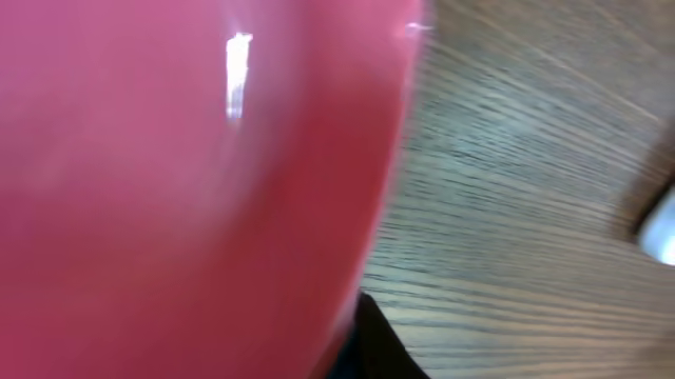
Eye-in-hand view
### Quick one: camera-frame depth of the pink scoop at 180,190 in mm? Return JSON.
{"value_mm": 69}

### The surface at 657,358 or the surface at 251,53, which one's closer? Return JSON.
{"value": "surface at 251,53"}

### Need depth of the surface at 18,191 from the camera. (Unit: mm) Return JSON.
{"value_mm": 61}

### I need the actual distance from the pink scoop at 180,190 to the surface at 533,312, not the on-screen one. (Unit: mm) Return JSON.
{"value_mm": 149}

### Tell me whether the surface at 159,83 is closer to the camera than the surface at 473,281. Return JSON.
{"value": true}

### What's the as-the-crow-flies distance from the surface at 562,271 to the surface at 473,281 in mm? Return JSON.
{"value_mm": 47}

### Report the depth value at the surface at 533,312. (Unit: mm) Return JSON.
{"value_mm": 147}

